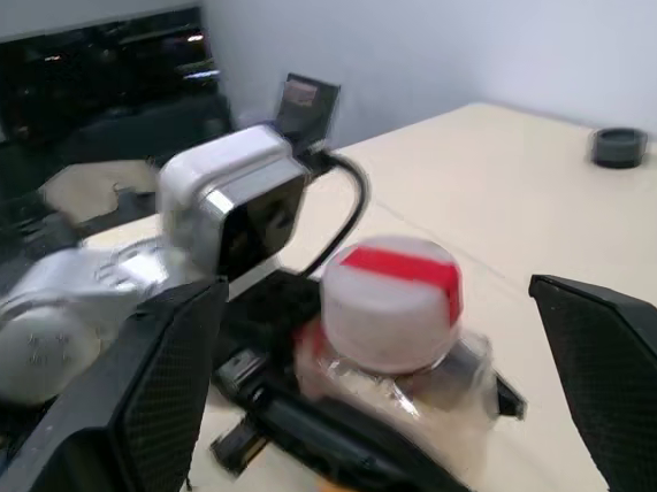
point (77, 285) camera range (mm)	198
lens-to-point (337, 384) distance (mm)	132
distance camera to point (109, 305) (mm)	198
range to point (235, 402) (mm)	149
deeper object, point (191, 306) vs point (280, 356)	point (280, 356)
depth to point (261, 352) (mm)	155
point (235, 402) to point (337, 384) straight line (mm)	40
